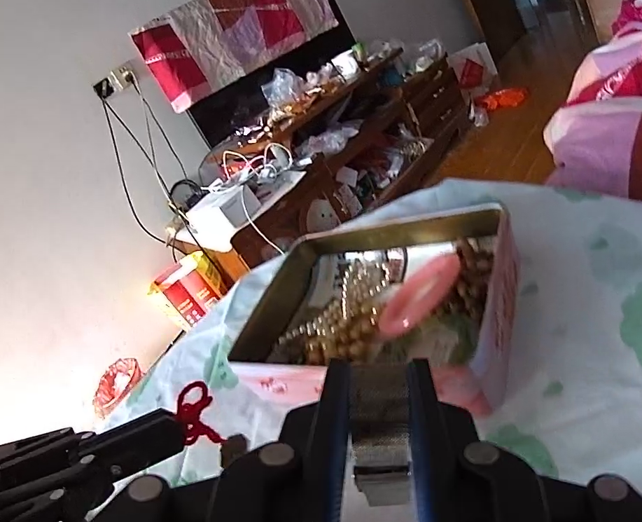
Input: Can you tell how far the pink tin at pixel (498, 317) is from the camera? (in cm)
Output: 24.0 cm
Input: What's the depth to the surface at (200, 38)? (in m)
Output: 1.394 m
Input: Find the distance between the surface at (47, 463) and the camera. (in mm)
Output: 160 mm
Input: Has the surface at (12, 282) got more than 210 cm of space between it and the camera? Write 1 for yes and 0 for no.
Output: 0
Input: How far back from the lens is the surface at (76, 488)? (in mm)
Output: 129 mm
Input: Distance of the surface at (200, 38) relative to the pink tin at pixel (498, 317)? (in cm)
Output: 154.2 cm
